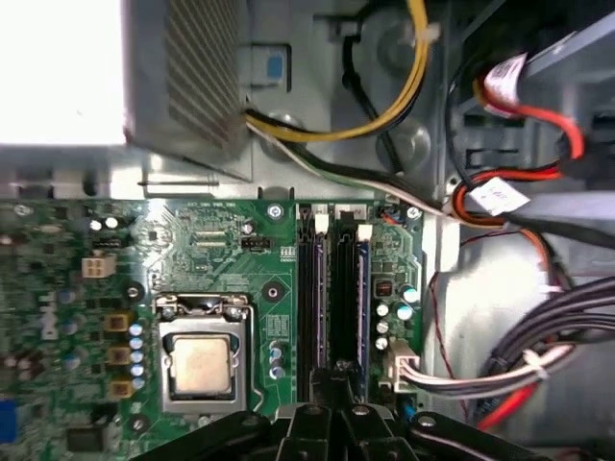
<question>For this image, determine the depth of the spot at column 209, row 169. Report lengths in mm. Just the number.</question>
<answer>115</answer>
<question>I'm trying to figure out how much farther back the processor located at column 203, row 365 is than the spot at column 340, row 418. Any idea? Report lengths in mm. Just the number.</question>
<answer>95</answer>
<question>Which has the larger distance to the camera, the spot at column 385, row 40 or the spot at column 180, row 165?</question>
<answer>spot at column 385, row 40</answer>
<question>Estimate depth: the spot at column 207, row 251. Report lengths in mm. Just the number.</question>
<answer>204</answer>
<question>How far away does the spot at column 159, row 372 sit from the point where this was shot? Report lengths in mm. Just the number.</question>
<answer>204</answer>
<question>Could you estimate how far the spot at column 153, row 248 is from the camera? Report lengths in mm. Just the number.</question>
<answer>203</answer>
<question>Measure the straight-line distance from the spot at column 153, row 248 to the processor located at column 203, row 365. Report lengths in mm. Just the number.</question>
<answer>68</answer>
